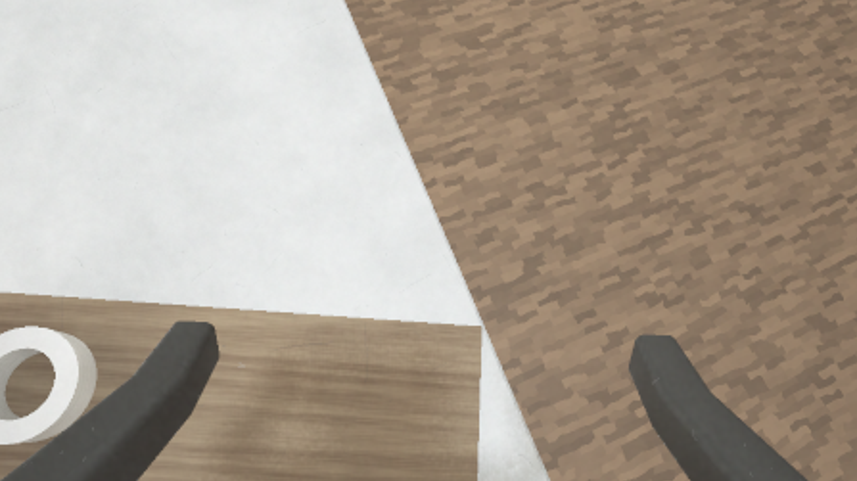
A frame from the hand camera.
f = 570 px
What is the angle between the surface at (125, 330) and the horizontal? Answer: approx. 0°
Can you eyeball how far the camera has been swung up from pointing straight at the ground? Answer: approx. 17°
